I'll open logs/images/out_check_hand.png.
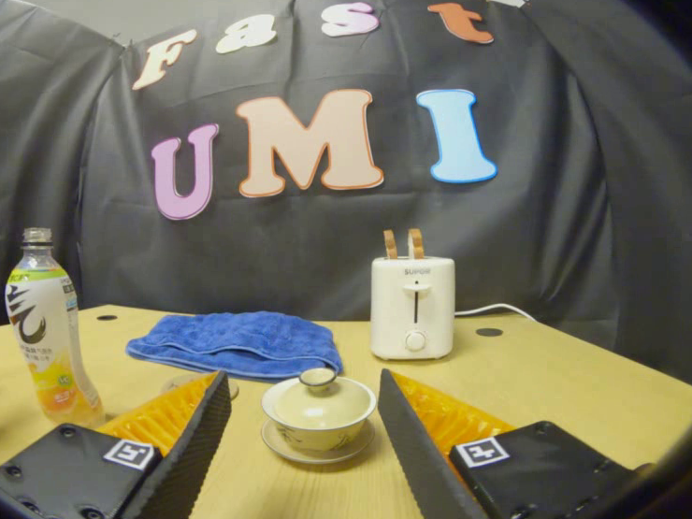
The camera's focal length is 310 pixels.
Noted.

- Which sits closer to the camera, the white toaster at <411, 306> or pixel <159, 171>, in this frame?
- The white toaster at <411, 306>
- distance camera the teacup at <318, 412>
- About 7.2in
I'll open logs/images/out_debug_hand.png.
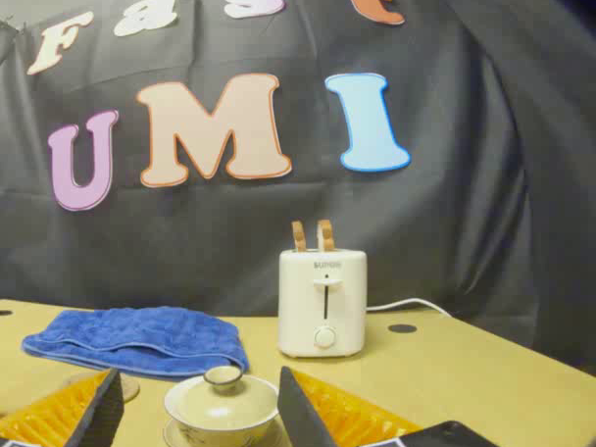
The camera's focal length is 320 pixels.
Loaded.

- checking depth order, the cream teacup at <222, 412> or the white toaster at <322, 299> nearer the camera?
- The cream teacup
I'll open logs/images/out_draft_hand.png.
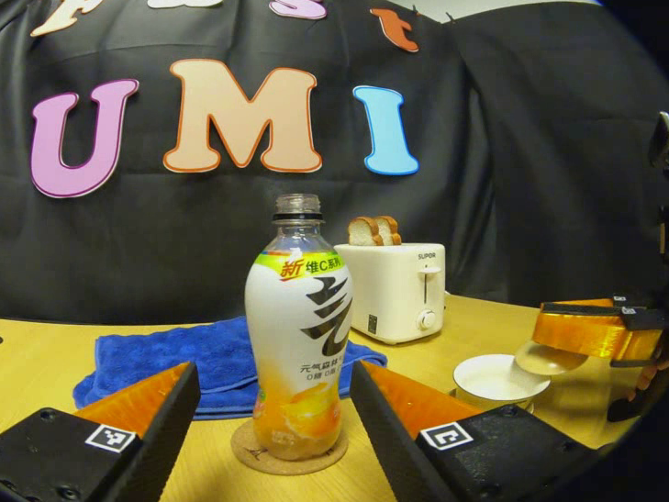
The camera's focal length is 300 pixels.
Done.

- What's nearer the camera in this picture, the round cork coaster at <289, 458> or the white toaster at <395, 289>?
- The round cork coaster
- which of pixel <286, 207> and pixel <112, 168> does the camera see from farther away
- Pixel <112, 168>
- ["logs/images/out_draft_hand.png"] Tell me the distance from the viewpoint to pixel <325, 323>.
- About 5.8in
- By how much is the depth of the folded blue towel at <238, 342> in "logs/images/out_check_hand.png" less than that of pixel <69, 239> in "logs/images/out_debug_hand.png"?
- 11.1in
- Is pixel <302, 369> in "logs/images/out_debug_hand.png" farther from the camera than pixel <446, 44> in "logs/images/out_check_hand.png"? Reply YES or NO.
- NO
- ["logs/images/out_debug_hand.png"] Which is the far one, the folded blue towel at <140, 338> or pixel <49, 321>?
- Pixel <49, 321>
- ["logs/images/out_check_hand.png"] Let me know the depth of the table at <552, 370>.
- About 12.7in
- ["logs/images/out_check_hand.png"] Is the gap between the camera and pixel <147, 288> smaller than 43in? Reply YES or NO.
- YES
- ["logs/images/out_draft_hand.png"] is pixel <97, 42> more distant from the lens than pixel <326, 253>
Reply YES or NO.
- YES
